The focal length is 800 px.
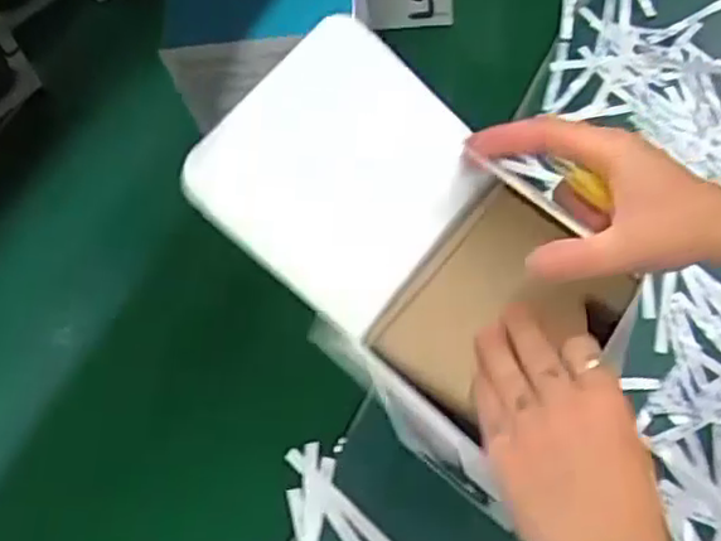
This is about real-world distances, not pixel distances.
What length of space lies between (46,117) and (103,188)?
0.484ft

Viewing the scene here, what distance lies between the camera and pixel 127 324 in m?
0.68

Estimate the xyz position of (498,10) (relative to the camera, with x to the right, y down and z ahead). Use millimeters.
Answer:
(182, -342, 1040)

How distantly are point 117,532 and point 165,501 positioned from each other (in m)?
0.05

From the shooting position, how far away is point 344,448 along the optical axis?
0.68 m

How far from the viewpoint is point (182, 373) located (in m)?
0.70

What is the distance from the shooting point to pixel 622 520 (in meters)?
0.36

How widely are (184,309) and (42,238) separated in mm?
209

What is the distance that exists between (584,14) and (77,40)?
55.5cm

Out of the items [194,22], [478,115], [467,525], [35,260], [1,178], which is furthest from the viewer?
[478,115]

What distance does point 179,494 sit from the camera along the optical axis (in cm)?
72.7

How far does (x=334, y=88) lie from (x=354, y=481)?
338mm

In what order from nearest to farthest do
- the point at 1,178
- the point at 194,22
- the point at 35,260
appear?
the point at 194,22, the point at 35,260, the point at 1,178

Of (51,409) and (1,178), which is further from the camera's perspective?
(1,178)

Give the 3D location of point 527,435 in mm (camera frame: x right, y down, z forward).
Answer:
(83, 82, 396)

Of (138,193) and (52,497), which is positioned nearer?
(52,497)

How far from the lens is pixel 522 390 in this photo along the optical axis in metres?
0.41

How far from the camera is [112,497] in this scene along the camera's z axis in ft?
2.36

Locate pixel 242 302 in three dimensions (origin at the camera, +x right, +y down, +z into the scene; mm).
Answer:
(-96, 26, 678)

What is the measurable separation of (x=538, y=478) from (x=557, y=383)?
1.97 inches

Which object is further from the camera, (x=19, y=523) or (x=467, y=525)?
(x=19, y=523)

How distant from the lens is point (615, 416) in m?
0.39

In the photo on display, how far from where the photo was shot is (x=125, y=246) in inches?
32.05
